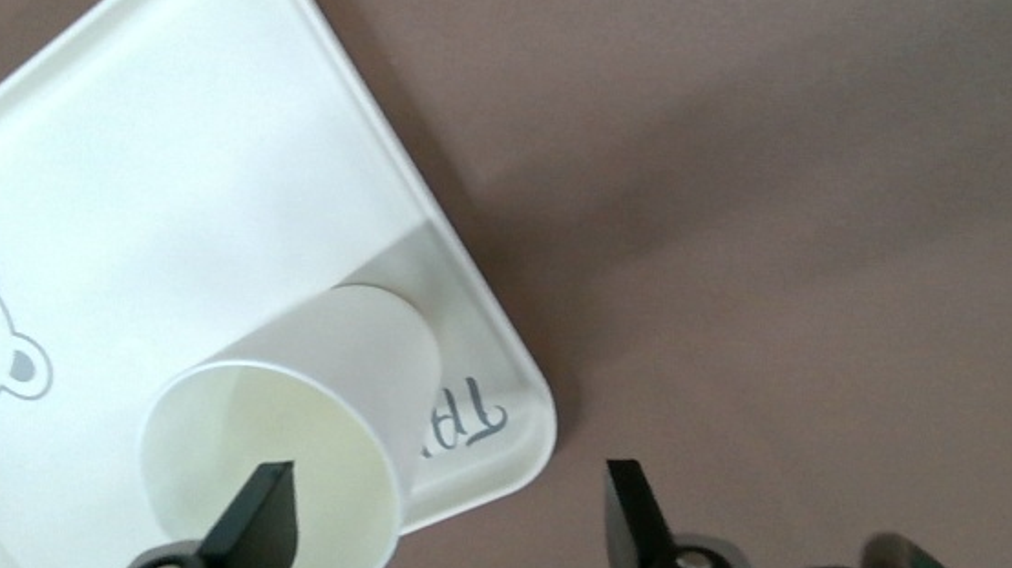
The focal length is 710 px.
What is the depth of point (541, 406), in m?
0.25
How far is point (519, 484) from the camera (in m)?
0.26
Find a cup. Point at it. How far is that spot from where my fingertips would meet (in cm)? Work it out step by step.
Where the fingertips would meet: pixel (449, 486), depth ≈ 16.4 cm
Cup: pixel (327, 389), depth ≈ 17.5 cm
Forward = object depth − fingertip depth = 17.5 − 16.4 = 1.1 cm
Right of the fingertips ≈ -3.1 cm
Down from the fingertips ≈ -2.0 cm
Distance = √(forward² + right² + down²) = √(1.1² + (-3.1)² + (-2.0)²) = 3.8 cm
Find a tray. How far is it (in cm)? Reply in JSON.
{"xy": [189, 167], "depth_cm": 25.1}
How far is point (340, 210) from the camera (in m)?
0.25
